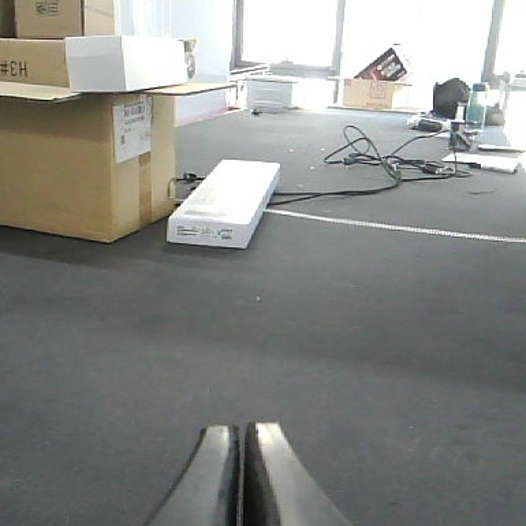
1. Pushing the white box seen at (x=105, y=64) rightward: does that bring it nearer the image centre?
1: yes 2: no
1: yes
2. If this photo were printed on thin paper and viewed from the front, which side would the white box seen at (x=105, y=64) be on, left or right?
1: left 2: right
1: left
